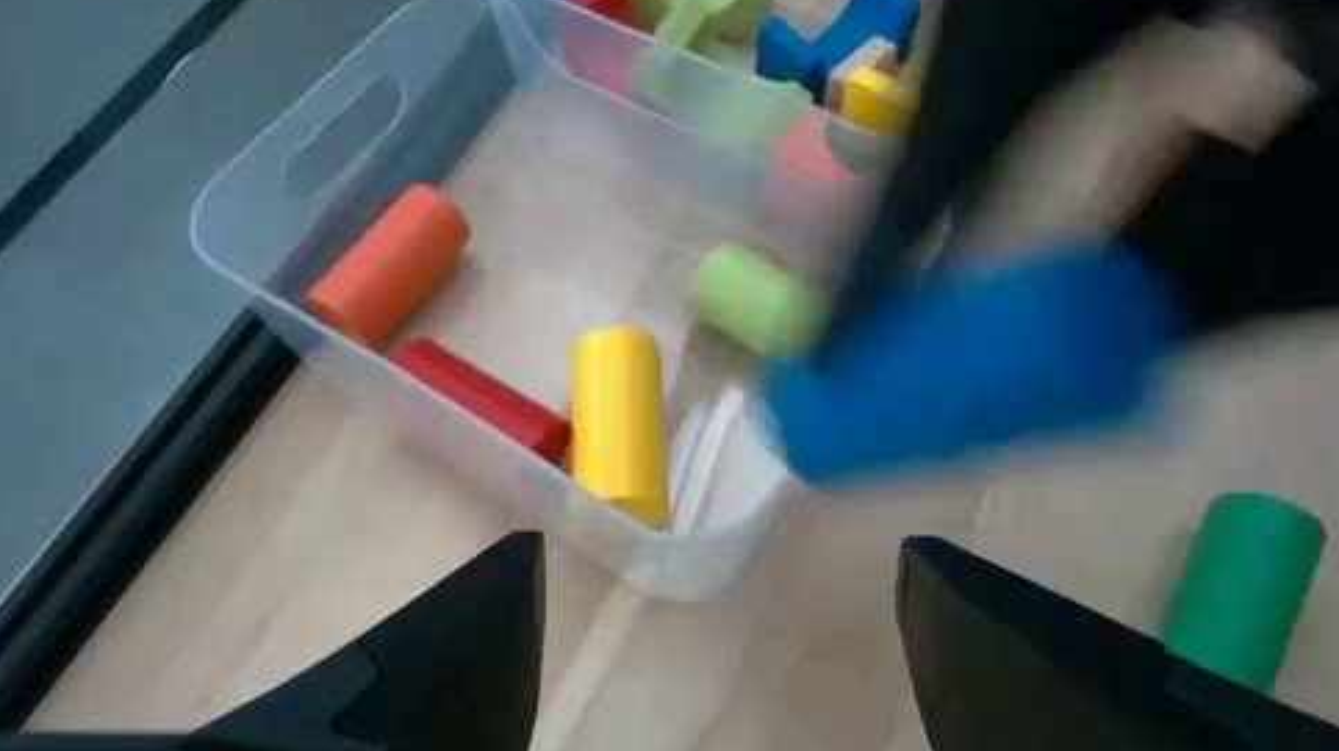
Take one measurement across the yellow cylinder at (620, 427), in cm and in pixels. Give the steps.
Real span ≈ 2.8 cm
Endpoints: (575, 430), (664, 425)
Span in pixels = √((664 - 575)² + (430 - 425)²) = 89 px
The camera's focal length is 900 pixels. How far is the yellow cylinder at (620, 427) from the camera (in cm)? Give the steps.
Distance from the camera = focal length × real span / span in pixels = 900 × 2.8 / 89 = 28.3 cm
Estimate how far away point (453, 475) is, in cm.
30.9
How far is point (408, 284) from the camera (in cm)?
32.6
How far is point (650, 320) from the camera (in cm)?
33.3
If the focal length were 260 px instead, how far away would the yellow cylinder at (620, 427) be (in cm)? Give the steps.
Distance from the camera = focal length × real span / span in pixels = 260 × 2.8 / 89 = 8.2 cm
